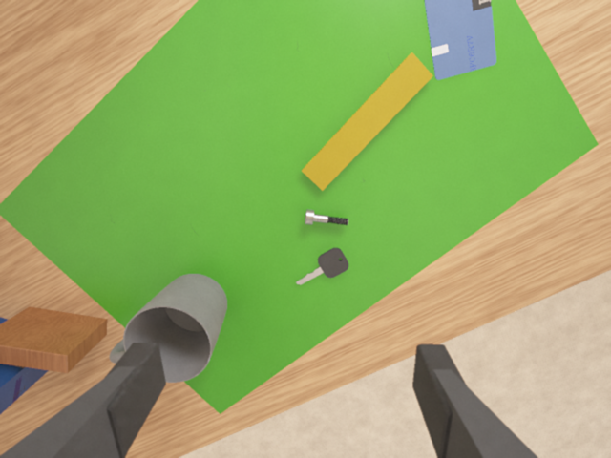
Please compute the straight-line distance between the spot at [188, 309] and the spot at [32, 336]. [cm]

17.0

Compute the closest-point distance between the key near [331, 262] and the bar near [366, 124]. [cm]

6.1

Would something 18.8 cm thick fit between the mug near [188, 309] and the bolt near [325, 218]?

no

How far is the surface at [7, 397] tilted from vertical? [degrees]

0

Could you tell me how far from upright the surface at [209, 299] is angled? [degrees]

3

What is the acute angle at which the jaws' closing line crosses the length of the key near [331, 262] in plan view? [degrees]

29

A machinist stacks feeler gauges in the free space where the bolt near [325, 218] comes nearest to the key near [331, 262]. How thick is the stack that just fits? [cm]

2.6

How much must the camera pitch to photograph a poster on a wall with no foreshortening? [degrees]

74

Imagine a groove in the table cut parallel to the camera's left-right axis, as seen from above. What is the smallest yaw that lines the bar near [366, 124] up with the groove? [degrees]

47

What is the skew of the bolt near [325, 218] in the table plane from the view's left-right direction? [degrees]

7

